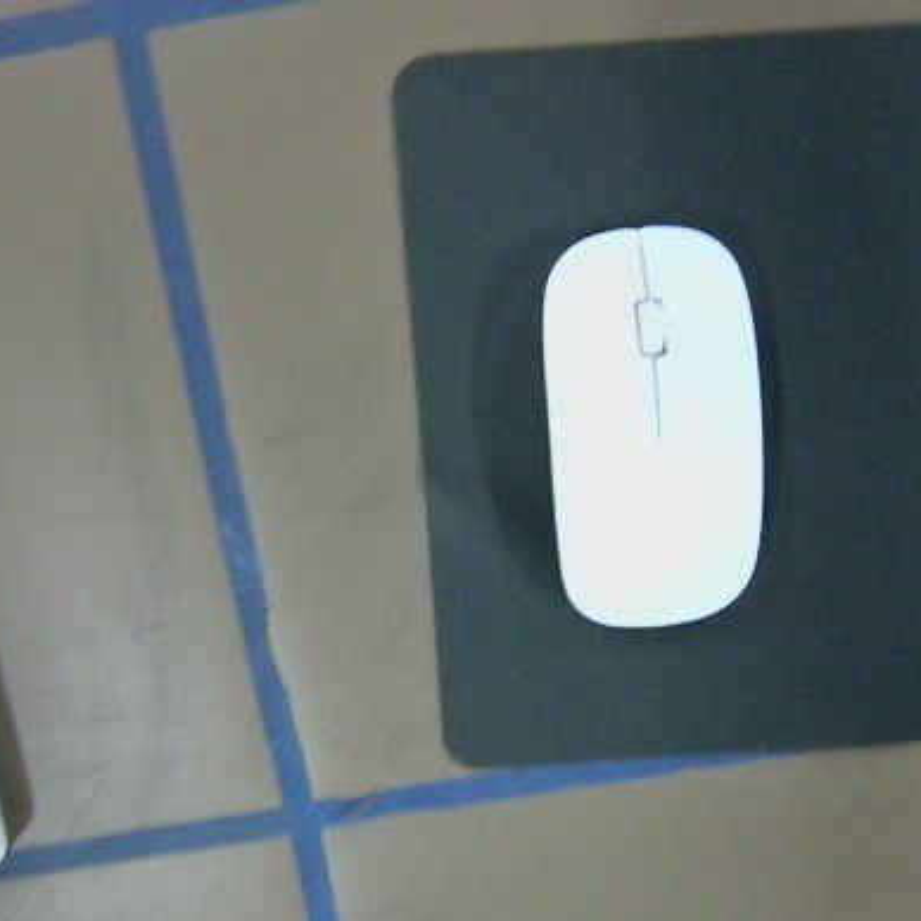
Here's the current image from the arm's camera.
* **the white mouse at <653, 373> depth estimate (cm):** 30.0
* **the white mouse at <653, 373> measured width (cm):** 5.9
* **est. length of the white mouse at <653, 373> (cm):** 11.2
